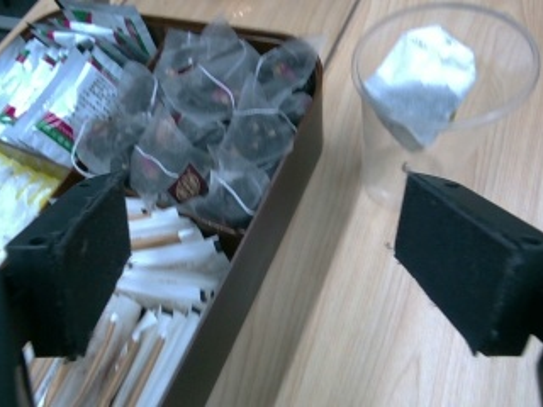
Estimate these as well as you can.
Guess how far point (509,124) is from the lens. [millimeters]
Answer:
251 millimeters
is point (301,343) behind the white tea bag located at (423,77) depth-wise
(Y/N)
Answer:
Y
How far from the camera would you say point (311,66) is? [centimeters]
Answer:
21.2 centimeters
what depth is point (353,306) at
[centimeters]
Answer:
20.9 centimeters
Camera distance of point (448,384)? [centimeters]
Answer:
18.8 centimeters
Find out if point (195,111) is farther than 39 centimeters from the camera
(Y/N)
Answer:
N
